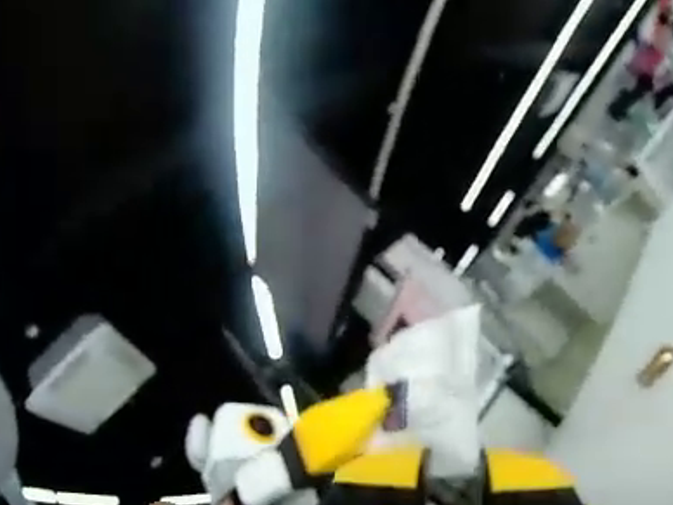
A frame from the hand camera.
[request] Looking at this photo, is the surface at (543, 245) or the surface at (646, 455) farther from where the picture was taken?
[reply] The surface at (543, 245)
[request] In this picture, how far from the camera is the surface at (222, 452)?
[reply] Roughly 0.21 metres
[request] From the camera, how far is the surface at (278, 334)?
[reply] Roughly 3.88 metres
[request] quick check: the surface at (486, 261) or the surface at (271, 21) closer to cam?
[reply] The surface at (271, 21)
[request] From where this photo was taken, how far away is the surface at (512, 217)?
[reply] Roughly 4.26 metres
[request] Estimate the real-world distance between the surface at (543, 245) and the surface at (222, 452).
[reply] Roughly 3.02 metres
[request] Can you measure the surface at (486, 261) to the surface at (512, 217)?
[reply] Roughly 0.68 metres
